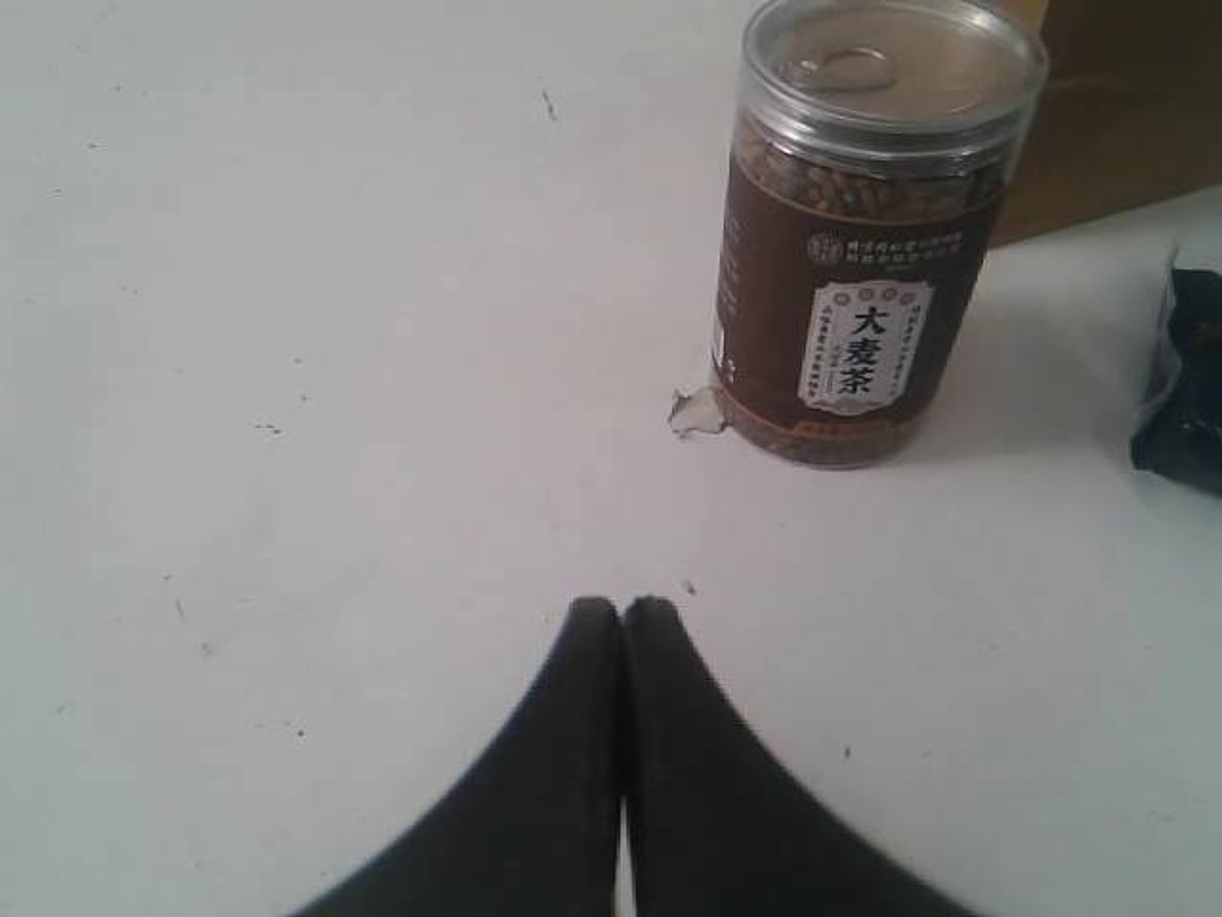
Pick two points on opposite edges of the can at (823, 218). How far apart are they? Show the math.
True span ≈ 6.9 cm
Opposite edges: (725, 200), (986, 249)
Span in the image = √((986 - 725)² + (249 - 200)²) = 266 px
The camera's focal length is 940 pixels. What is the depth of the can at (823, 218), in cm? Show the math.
Depth = focal length × true span / span in the image = 940 × 6.9 / 266 = 24.4 cm
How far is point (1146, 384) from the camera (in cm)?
32.6
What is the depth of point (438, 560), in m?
0.28
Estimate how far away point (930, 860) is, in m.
0.22
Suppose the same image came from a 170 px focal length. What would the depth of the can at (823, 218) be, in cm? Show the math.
Depth = focal length × true span / span in the image = 170 × 6.9 / 266 = 4.4 cm
